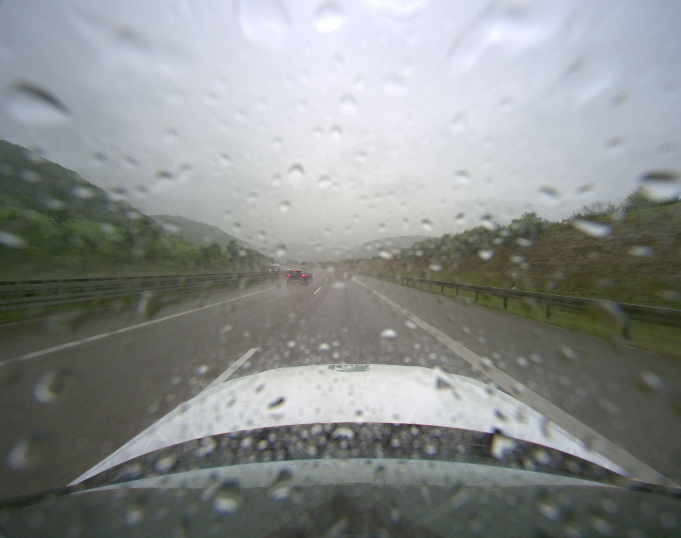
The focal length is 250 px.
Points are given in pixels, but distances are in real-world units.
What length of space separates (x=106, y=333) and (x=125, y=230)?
50874 mm

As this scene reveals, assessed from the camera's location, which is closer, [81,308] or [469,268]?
[81,308]

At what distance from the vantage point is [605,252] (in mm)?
12246

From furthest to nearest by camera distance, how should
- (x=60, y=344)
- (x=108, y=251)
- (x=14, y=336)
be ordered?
(x=108, y=251) > (x=14, y=336) > (x=60, y=344)

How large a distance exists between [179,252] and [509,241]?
204 feet

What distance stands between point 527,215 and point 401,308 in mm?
18980

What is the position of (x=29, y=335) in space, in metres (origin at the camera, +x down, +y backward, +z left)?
(2.10, -7.99, 9.89)

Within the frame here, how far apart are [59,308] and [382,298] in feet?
42.4

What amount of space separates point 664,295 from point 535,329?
5849 millimetres

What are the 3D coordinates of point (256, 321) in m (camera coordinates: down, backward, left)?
(1.59, -7.51, 2.60)

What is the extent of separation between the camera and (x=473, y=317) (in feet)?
25.0

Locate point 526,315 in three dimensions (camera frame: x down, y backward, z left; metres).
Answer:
(1.44, -7.77, -5.54)

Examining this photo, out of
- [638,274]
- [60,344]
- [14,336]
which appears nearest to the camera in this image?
[60,344]

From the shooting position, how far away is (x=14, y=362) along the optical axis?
14.4 ft

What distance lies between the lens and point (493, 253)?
22691mm

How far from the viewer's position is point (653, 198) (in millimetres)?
17888

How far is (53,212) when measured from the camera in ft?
121

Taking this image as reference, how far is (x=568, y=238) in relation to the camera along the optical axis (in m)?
16.2

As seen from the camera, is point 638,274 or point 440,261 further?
point 440,261

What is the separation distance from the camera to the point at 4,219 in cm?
2548

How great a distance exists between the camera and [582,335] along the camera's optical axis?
18.4 feet

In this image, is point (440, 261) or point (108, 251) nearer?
point (440, 261)

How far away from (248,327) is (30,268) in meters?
37.0
